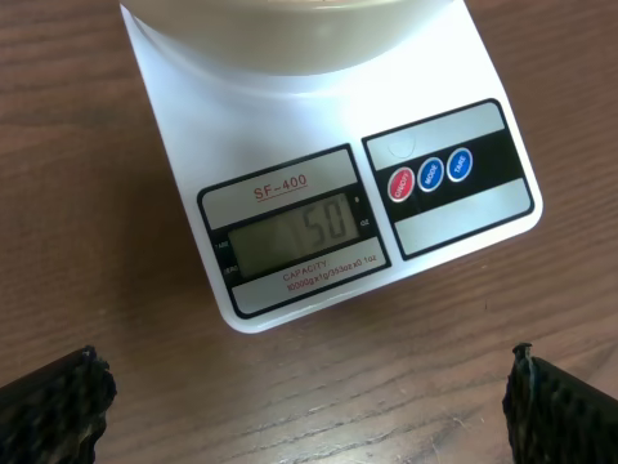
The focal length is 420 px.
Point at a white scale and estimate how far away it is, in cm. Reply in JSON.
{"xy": [335, 193], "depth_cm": 17.4}
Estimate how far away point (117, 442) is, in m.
0.168
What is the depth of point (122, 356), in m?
0.174
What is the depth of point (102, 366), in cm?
9.7
